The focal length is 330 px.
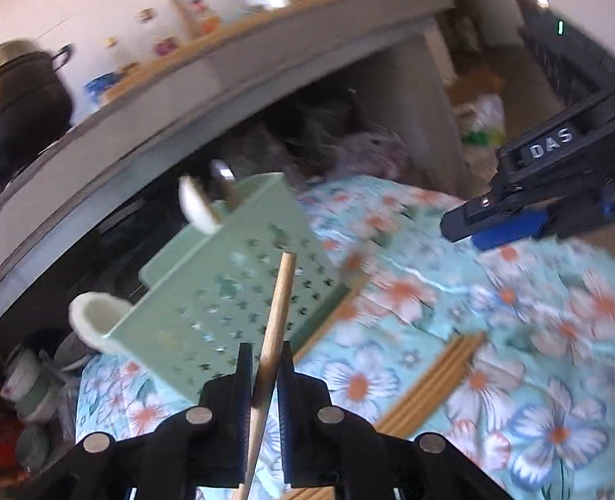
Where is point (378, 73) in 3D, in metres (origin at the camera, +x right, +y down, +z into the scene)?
(0.158, -0.371, 0.614)

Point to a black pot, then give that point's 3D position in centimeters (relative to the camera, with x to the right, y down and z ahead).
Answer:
(6, 108), at (-48.3, -25.3, 33.3)

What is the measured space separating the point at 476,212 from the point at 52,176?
1.352ft

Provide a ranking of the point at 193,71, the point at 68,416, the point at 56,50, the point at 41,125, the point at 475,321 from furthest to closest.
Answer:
1. the point at 56,50
2. the point at 68,416
3. the point at 41,125
4. the point at 193,71
5. the point at 475,321

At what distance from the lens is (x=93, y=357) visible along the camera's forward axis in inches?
17.15

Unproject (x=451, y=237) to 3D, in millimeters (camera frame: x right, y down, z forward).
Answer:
(89, -9, 189)

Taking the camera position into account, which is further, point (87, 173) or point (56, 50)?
point (56, 50)

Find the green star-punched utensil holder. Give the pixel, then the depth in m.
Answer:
(231, 274), 0.250 m

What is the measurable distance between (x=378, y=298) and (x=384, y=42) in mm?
519

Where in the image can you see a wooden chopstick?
[277, 307]

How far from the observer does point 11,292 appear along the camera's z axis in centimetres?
32.1

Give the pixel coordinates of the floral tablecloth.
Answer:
[557, 360]

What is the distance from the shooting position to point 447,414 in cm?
18.8

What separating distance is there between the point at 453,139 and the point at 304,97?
1.249ft

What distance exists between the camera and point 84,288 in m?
0.700

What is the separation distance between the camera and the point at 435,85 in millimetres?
651

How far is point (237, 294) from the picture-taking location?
25.6 centimetres

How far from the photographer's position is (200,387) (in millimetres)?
247

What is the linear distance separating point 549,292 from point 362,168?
547 millimetres

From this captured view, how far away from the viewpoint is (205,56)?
352mm

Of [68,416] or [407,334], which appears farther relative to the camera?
[68,416]
